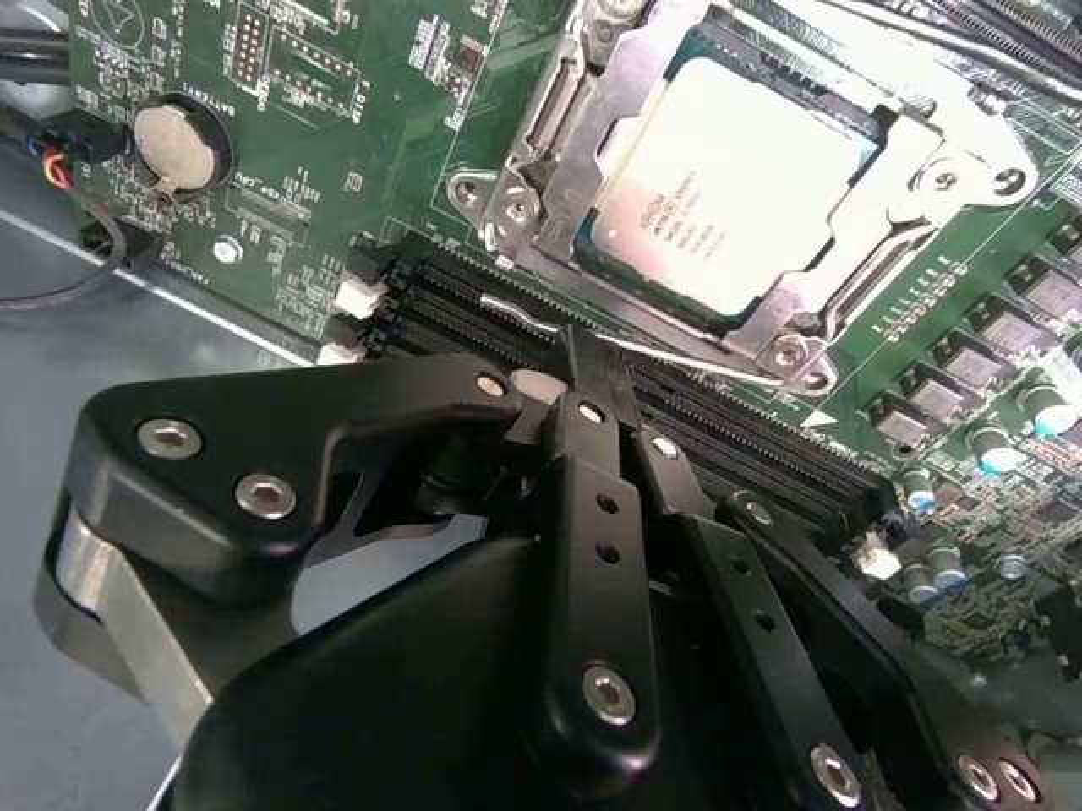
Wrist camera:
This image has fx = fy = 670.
Prompt: In the real world, how wide is the cpu? [inches]
Response: 1.7

Prompt: Which one is less deep in the scene, the metal-framed socket or the coin battery?
Response: metal-framed socket

Prompt: I want to know how far the thin silver lever is from the camera. [inches]
Response: 6.6

